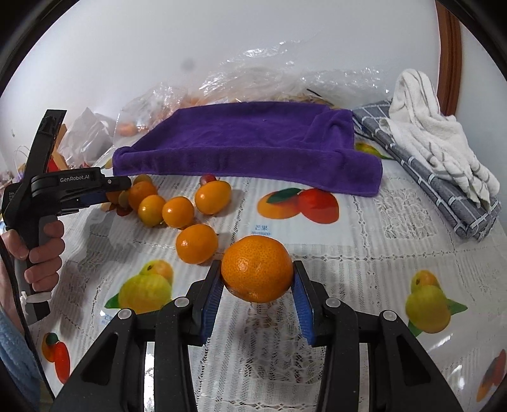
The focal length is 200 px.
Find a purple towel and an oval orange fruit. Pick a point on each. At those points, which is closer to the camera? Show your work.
Purple towel: pixel (303, 143), depth ~ 26.6 cm
Oval orange fruit: pixel (257, 272), depth ~ 9.6 cm
Depths: 9.6 < 26.6
Closer to the camera: oval orange fruit
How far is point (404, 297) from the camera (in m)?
0.117
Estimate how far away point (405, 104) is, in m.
0.262
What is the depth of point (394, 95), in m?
0.283
